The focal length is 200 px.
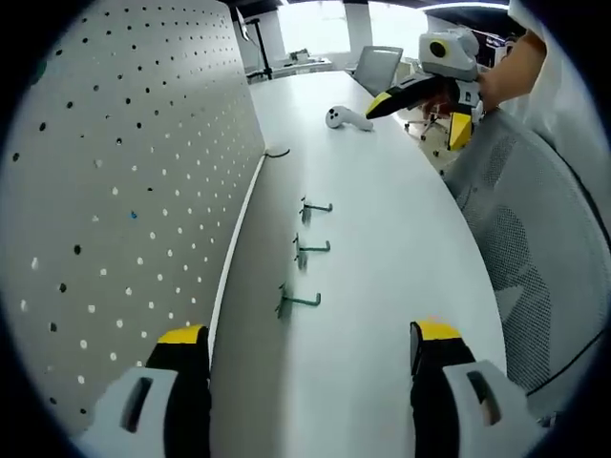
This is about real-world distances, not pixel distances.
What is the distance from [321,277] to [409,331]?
0.388 ft

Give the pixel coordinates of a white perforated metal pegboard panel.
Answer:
(124, 191)

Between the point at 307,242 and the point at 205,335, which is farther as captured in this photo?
the point at 307,242

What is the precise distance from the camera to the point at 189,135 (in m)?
0.17

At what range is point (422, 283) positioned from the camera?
203mm

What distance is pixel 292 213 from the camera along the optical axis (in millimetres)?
301

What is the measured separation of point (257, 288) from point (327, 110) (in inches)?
23.90

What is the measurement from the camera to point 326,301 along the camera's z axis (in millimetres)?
211

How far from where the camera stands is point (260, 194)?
341 mm

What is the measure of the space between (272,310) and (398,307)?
0.14 meters

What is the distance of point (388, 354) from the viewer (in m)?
0.16

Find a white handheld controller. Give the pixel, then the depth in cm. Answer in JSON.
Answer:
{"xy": [346, 117], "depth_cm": 44.8}

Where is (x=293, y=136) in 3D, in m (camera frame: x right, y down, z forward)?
(-0.037, -0.245, 0.473)

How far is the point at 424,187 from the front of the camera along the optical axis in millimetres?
300

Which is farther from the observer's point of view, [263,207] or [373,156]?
[373,156]

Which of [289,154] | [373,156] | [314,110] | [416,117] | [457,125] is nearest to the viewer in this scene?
[457,125]

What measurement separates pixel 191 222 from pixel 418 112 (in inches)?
125.98

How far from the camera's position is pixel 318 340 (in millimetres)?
186

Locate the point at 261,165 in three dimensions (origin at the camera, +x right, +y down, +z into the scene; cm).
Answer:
(-9.9, -14.2, 40.0)

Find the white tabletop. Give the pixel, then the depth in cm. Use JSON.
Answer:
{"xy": [382, 248], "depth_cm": 24.2}
